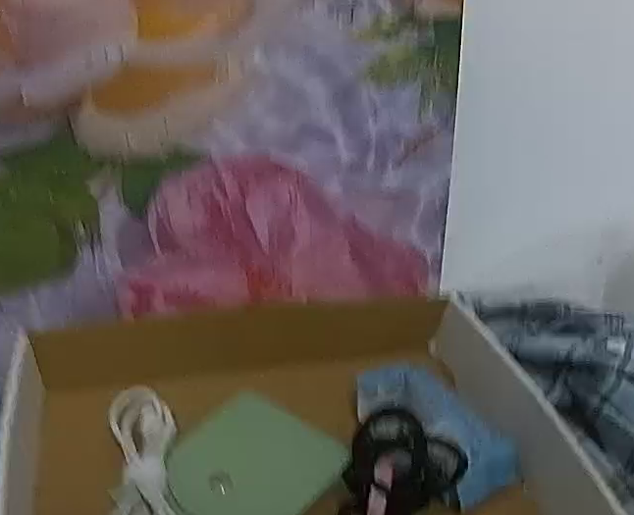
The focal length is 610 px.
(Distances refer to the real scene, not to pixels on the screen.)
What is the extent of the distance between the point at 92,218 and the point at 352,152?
14.3cm

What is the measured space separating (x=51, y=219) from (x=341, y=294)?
168 mm

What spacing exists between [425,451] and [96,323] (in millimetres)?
172

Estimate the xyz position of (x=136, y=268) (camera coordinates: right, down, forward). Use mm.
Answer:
(-97, 3, 317)

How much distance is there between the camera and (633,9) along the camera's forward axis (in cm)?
40.6

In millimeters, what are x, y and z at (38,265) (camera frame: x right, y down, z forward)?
(-150, -2, 303)

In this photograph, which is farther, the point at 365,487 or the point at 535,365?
the point at 535,365

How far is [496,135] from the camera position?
427 millimetres

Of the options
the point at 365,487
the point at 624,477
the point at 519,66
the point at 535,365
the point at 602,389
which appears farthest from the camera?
the point at 519,66

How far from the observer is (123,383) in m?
0.30

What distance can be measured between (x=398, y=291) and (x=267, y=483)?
0.490ft

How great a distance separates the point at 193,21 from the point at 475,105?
0.21 m

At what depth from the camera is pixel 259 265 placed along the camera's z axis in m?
0.33

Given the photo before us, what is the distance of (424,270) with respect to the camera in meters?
0.36

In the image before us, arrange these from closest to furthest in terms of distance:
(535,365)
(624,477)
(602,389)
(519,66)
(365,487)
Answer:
(365,487)
(624,477)
(602,389)
(535,365)
(519,66)

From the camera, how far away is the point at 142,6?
28.9cm

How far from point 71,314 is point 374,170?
7.25 inches

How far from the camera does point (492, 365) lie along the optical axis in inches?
12.01

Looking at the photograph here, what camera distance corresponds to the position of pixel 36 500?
0.755 ft

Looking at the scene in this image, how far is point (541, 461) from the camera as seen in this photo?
26.1cm

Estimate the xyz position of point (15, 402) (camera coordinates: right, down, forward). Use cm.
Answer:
(-13.1, 5.6, 23.2)

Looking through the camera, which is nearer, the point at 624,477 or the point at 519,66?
the point at 624,477

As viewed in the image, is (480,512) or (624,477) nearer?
(480,512)
